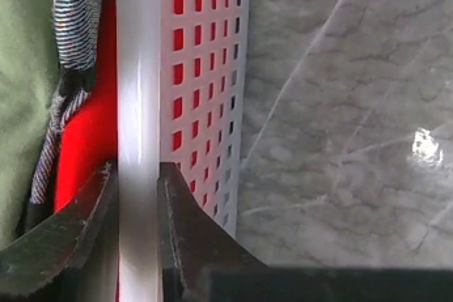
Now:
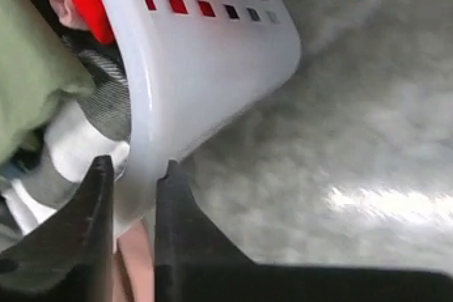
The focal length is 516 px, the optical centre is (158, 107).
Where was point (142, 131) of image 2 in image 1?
moved
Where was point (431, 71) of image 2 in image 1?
out of view
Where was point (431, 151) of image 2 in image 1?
out of view
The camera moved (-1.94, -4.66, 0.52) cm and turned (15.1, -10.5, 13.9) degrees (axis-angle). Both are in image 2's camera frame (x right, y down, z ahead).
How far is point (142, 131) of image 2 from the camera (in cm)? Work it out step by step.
Same point in image 1: it moved, so can't triangulate
Estimated depth ≈ 12.7 cm
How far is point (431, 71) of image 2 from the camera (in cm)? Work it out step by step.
Same point in image 1: out of view, so can't triangulate
Estimated depth ≈ 18.6 cm
